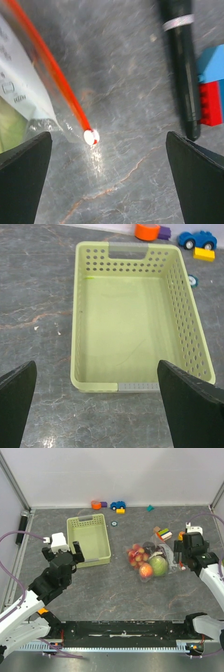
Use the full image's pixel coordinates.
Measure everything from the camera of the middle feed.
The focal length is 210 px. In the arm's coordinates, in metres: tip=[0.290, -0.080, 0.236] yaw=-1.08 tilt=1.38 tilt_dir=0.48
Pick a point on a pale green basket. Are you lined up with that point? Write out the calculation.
Pale green basket: at (187, 320)
Going straight down, the gripper lands at: (88, 415)
Gap right in the picture: about 0.174 m
Gap up in the picture: about 0.155 m
Picture right, in the arm's axes = (cos(yaw), sin(yaw)) = (cos(-1.08), sin(-1.08)) = (0.471, -0.882)
Picture up, in the arm's axes = (-sin(yaw), cos(yaw)) = (0.882, 0.471)
Move = gap right * picture right + gap up * picture up = 0.174 * (0.471, -0.882) + 0.155 * (0.882, 0.471) = (0.219, -0.080) m
Goal = tip + move = (0.290, -0.080) + (0.219, -0.080) = (0.509, -0.160) m
Distance to move = sqrt(0.219^2 + (-0.080)^2) = 0.233 m
Lined up (within 0.02 m)? 0.233 >= 0.02, so no
